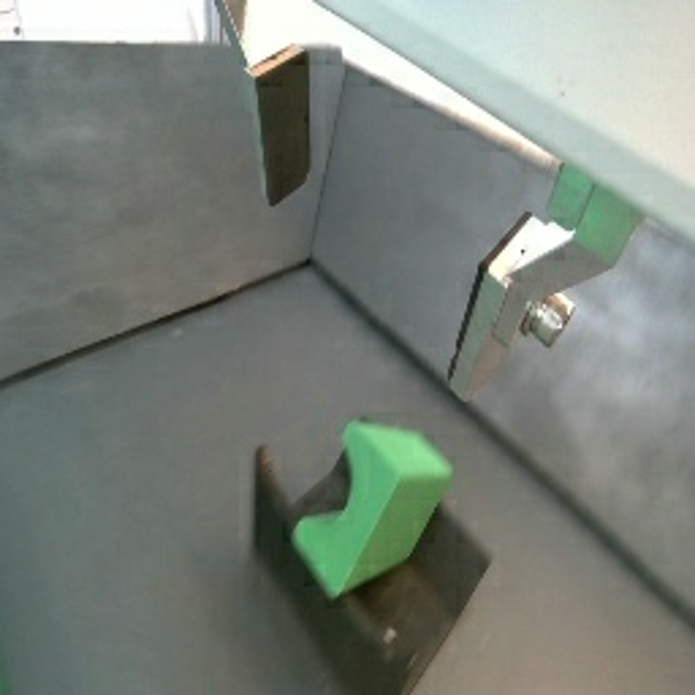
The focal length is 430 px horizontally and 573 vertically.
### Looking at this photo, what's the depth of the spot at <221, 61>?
47.4 cm or so.

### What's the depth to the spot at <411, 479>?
Its depth is about 22.1 cm.

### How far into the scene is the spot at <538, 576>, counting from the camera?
Roughly 31.5 cm.

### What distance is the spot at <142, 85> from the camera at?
Close to 42.2 cm.

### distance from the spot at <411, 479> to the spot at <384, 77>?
I get 46.7 cm.

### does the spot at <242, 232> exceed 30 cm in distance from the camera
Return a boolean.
True

